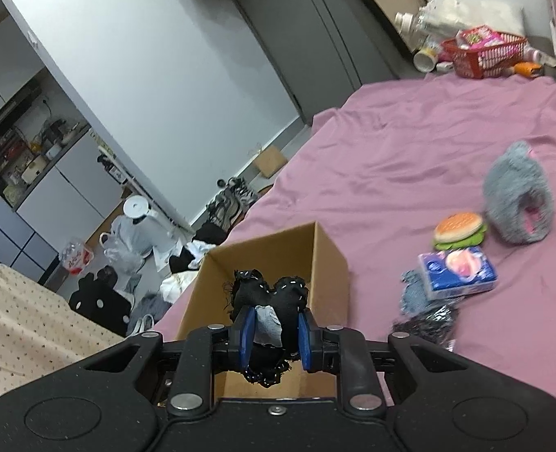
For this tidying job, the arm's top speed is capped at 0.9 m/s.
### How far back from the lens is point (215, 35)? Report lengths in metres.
1.28m

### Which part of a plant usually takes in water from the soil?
The roots

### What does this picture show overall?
A two-fingered gripper has a crumpled black item between its fingers above an open cardboard box on a pink-covered bed, with small items on the bed and clutter on the floor.

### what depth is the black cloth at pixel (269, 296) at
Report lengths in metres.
0.14m

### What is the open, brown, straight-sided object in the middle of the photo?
It is an open cardboard box.

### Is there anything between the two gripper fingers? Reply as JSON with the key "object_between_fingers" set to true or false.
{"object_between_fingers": true}

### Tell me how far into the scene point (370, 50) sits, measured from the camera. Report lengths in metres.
1.10m

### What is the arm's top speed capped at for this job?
The arm's top speed is capped at 0.9 m/s.

